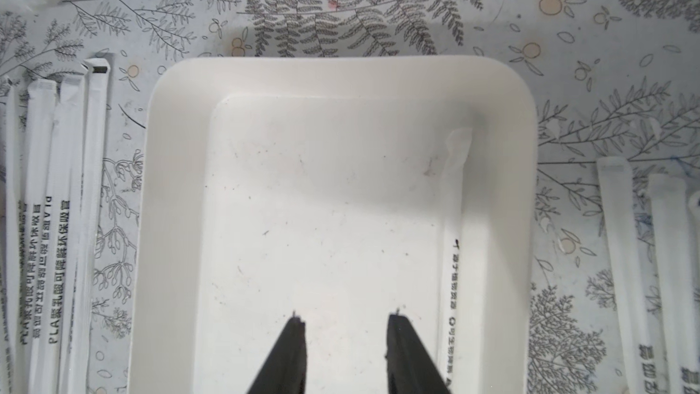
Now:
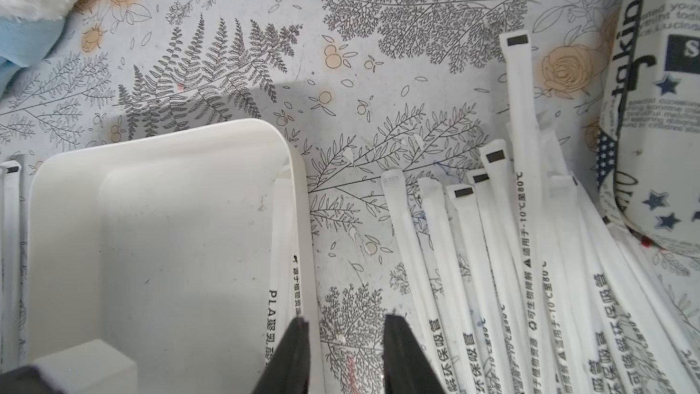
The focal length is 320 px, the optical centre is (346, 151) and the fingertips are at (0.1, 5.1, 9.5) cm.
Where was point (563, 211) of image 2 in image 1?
out of view
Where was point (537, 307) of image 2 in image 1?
out of view
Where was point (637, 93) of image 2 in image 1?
out of view
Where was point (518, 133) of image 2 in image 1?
out of view
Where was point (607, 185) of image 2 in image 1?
out of view
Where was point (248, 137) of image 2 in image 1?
[431, 82]
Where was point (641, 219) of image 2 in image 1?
out of view
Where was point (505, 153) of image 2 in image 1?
out of view
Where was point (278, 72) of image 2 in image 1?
[469, 8]
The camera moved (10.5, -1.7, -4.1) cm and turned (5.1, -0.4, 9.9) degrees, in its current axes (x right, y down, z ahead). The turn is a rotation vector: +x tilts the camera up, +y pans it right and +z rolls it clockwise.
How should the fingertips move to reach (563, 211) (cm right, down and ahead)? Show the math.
In image 1: out of view, so can't triangulate
Estimated depth ≈ 16.4 cm
Right of the camera ≈ 11.2 cm
Down from the camera ≈ 2.9 cm
From the fingertips = (right, down, depth) − fingertips = (11.2, 2.9, 16.4) − (0.1, 5.1, 9.5) = (11.1, -2.2, 6.9) cm
Between the fingers? no
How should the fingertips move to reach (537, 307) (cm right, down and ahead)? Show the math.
In image 1: out of view, so can't triangulate
Estimated depth ≈ 16.2 cm
Right of the camera ≈ 9.7 cm
Down from the camera ≈ 7.4 cm
From the fingertips = (right, down, depth) − fingertips = (9.7, 7.4, 16.2) − (0.1, 5.1, 9.5) = (9.6, 2.3, 6.7) cm
Between the fingers? no
